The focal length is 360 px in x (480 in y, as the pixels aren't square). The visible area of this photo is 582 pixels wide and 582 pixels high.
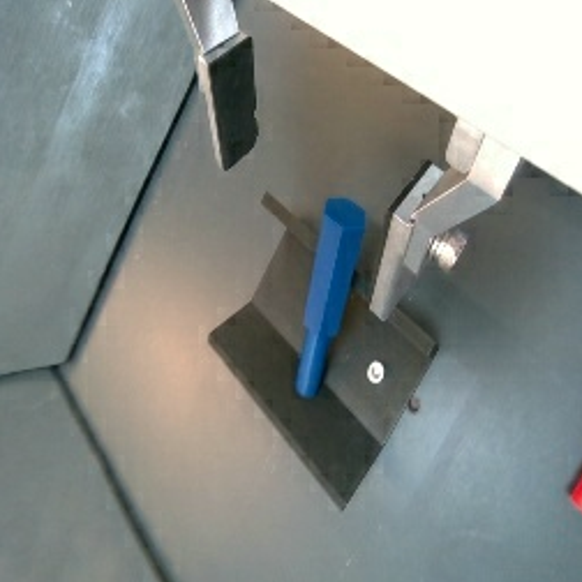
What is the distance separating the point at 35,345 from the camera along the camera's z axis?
343 millimetres

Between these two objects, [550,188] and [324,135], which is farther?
[324,135]

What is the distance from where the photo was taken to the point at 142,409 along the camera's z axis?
0.314 m

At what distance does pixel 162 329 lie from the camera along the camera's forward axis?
31.4cm

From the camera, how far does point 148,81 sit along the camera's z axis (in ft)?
1.028

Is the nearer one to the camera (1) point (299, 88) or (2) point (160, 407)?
(1) point (299, 88)

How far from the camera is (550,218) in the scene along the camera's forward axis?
20.5 cm

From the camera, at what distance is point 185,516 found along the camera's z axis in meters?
0.284

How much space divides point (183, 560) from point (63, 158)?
276 mm

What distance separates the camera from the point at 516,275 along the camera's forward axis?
0.209 m

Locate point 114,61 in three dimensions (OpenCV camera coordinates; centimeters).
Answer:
(-15.2, -14.9, 30.4)

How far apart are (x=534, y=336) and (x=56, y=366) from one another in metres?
0.417

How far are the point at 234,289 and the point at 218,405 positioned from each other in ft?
0.228

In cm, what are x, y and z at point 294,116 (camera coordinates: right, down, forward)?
(0.3, -10.2, 28.0)

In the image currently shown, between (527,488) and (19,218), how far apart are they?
412 millimetres

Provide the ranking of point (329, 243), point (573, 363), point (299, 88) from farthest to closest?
1. point (299, 88)
2. point (573, 363)
3. point (329, 243)

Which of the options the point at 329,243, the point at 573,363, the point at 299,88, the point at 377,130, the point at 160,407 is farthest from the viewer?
the point at 160,407

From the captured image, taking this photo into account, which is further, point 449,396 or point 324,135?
point 324,135

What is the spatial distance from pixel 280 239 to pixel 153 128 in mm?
150

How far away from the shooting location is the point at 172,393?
0.302 meters

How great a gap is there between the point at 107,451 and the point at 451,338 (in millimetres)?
301

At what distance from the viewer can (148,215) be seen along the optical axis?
1.098 ft

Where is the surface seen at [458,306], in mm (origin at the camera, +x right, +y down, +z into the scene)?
(102, 7, 220)
